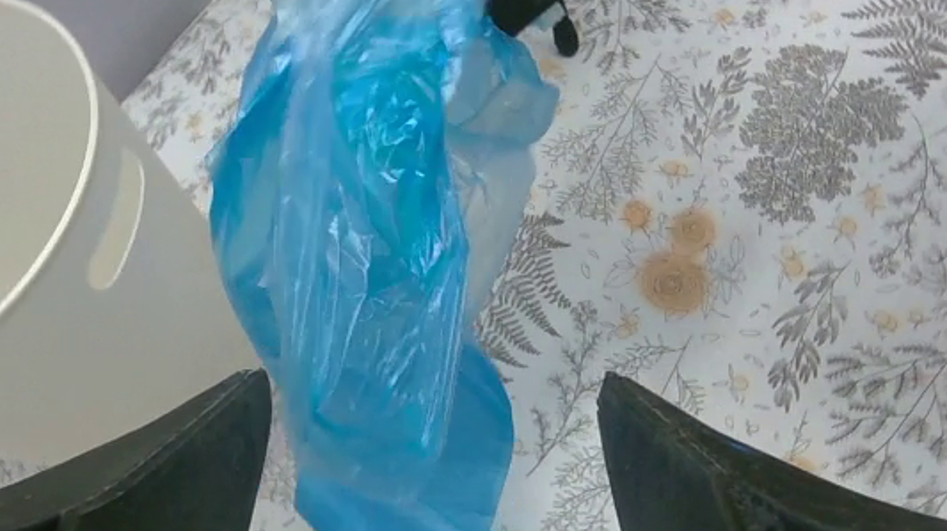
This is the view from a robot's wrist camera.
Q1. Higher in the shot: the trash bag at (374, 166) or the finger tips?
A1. the trash bag at (374, 166)

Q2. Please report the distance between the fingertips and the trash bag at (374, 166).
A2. 7.3 cm

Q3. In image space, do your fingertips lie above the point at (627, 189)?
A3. no

